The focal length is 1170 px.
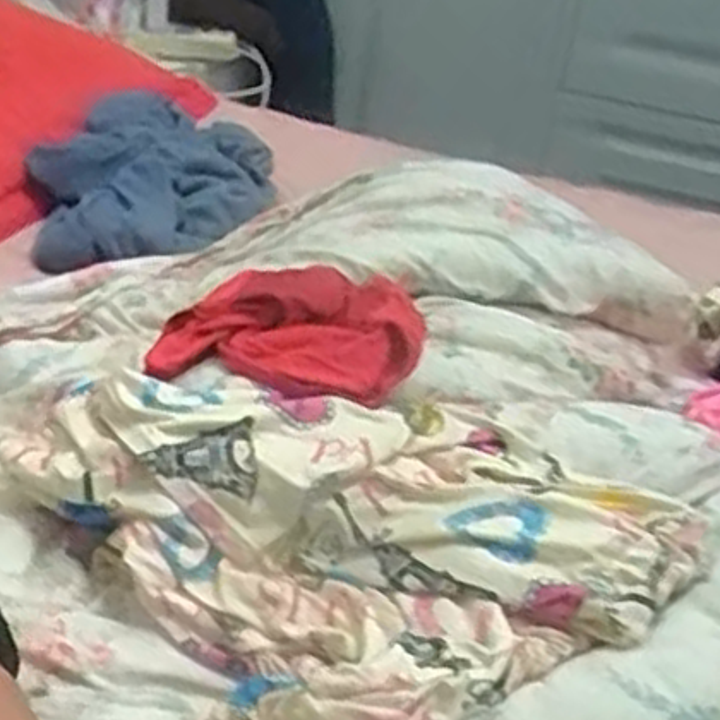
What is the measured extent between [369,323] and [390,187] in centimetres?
26.7

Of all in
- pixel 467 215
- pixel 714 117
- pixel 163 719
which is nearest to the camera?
pixel 163 719

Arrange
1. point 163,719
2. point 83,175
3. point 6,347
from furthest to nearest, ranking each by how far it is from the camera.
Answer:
1. point 83,175
2. point 6,347
3. point 163,719

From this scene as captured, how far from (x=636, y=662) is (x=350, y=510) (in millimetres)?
164

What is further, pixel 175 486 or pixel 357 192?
pixel 357 192

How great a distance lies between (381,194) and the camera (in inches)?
37.24

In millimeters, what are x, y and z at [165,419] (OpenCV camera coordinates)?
(-107, 32, 635)

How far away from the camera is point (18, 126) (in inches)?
43.02

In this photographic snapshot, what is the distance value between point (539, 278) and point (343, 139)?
1.581ft

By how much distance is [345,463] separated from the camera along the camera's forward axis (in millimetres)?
637

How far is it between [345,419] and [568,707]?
0.19 meters

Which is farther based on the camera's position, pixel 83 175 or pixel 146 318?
pixel 83 175

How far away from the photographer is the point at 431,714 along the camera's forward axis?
54.2 cm

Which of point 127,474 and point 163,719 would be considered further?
point 127,474

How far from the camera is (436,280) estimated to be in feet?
2.71

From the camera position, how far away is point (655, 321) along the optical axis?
858mm

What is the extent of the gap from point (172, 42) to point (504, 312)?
3.067 feet

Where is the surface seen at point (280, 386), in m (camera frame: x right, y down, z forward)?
(-0.046, 0.015, 0.667)

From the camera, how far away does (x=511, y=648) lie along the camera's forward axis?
57.7cm

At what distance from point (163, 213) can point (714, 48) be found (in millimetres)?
949

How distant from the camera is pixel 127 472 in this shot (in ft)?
2.06

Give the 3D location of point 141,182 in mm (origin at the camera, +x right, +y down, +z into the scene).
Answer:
(-197, -160, 1042)

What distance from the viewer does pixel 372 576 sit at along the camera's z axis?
0.62 meters
